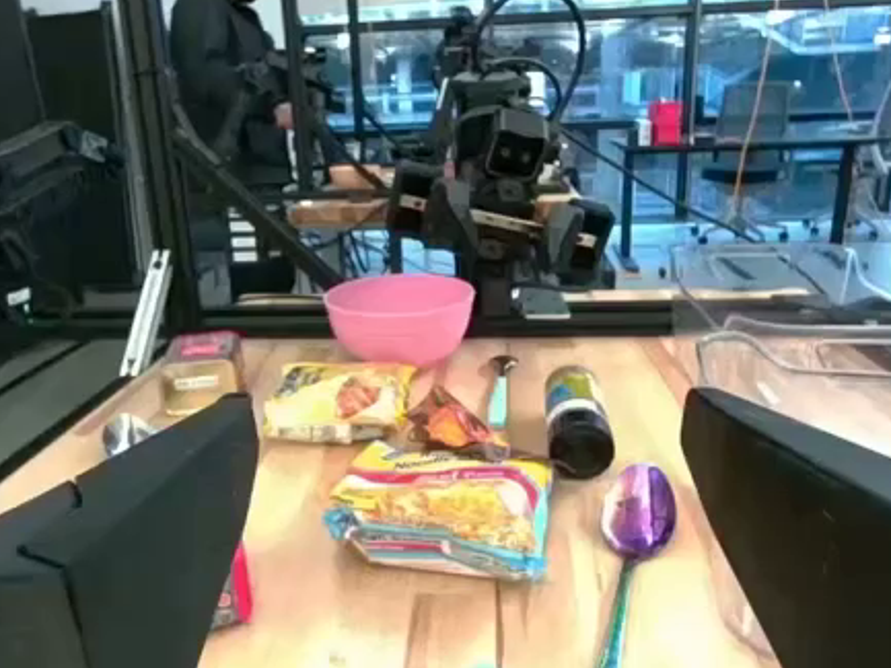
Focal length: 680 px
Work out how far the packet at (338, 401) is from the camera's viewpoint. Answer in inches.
20.4 in
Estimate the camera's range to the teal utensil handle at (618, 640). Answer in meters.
0.322 m
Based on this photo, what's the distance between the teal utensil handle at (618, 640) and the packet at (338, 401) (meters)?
0.269 m
